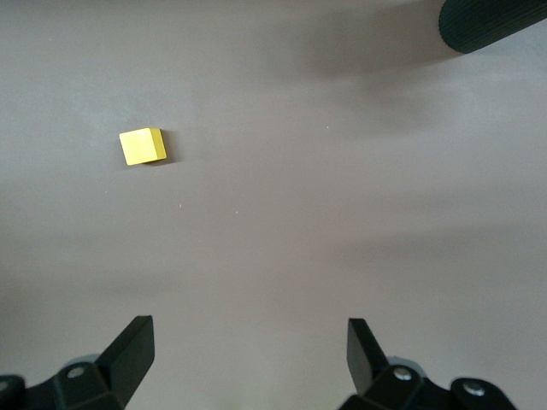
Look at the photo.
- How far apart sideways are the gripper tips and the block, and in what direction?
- Left by 19.3 centimeters
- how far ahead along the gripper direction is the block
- 35.9 centimeters
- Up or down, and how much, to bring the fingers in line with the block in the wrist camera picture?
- Up by 11.0 centimeters
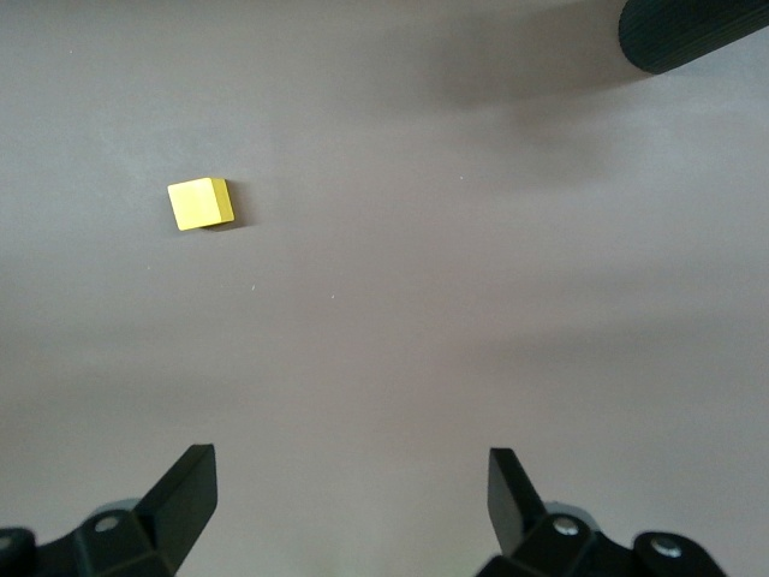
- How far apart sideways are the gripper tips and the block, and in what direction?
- Left by 19.2 centimeters
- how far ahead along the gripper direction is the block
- 35.7 centimeters
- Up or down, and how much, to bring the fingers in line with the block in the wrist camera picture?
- Up by 11.5 centimeters
